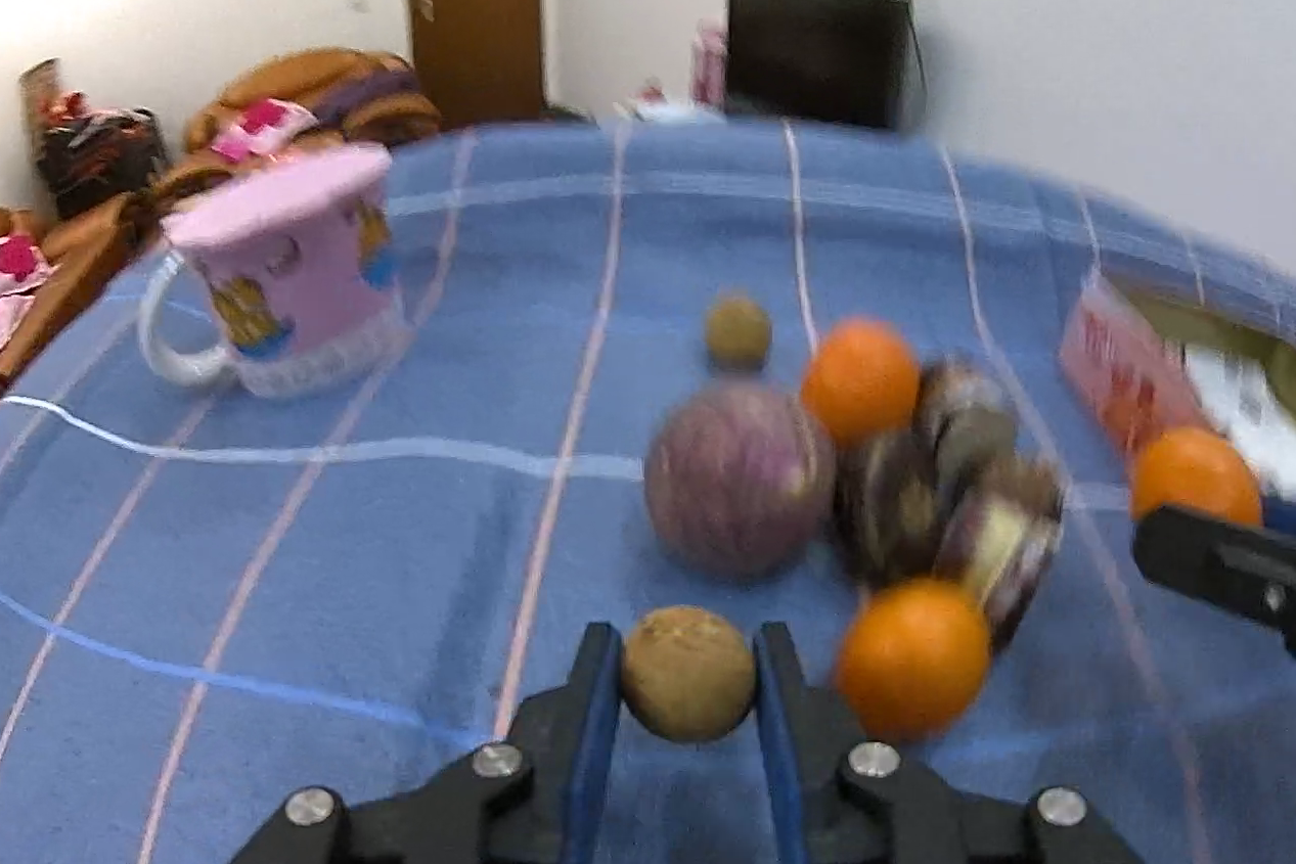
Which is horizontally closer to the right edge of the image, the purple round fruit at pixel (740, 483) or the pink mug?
The purple round fruit.
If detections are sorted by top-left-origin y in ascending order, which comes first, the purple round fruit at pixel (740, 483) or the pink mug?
The pink mug.
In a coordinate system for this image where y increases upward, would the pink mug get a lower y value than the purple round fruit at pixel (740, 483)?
No.
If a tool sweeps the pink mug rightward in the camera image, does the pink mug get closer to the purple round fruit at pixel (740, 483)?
Yes.
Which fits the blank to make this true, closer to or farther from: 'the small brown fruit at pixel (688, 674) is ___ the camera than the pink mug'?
Closer to.
